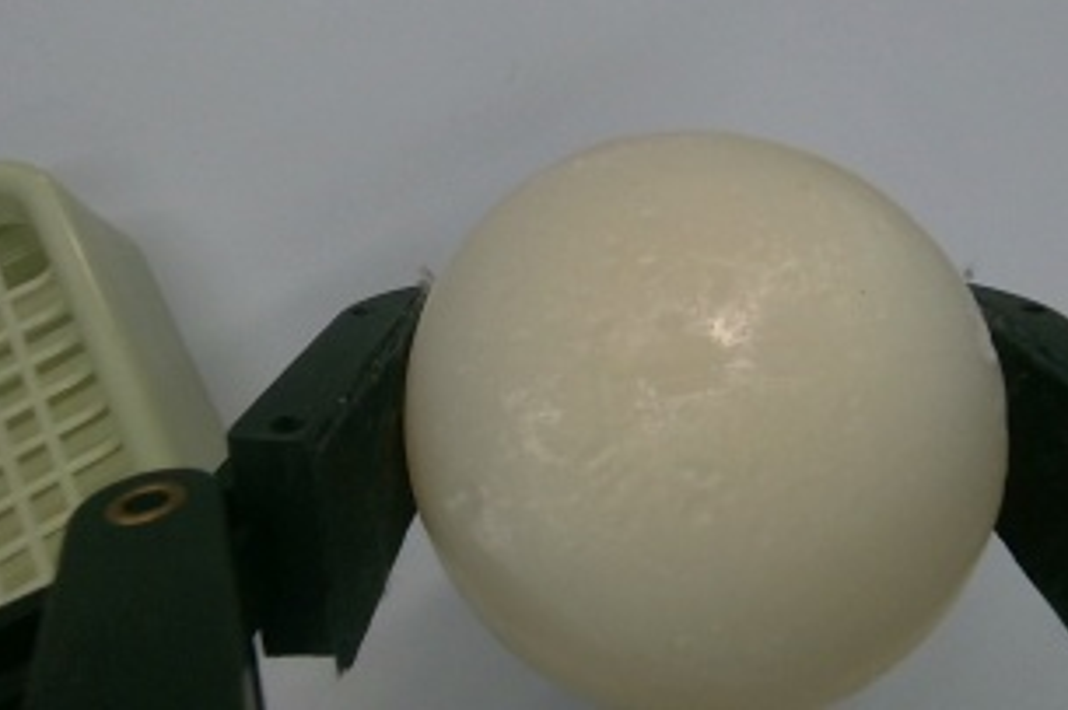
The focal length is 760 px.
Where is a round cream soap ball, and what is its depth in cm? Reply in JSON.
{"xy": [709, 403], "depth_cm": 7.0}
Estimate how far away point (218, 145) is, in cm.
21.5
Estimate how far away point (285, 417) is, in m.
0.07
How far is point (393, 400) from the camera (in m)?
0.08
